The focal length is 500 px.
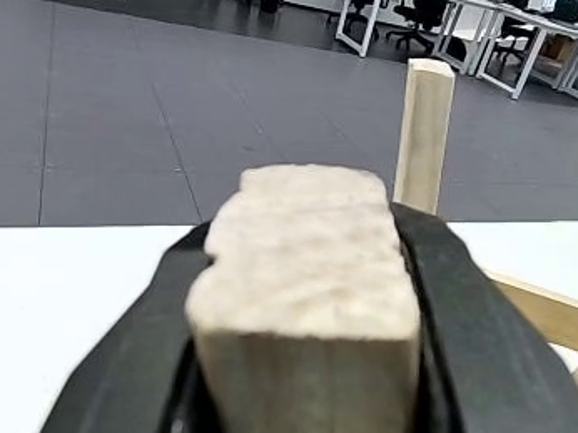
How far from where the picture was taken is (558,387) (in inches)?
2.03

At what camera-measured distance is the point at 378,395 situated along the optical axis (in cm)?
5.9

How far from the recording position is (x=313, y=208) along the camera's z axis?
7.8cm

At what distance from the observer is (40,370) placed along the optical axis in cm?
33.1

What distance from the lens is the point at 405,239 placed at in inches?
2.91

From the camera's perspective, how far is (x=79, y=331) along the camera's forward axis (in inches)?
14.27

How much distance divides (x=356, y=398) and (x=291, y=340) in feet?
0.036

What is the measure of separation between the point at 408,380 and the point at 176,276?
0.112ft

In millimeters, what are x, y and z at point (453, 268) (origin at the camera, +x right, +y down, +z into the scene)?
(22, 7, 67)

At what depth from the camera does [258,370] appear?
60 millimetres

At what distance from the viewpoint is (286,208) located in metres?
0.078

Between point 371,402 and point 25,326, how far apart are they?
0.352 meters

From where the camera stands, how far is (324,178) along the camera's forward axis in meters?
0.086

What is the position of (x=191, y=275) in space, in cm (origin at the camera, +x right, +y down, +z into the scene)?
(-1.3, 0.8, 7.2)

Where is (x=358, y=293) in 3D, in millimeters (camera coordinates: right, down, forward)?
(8, 9, 61)
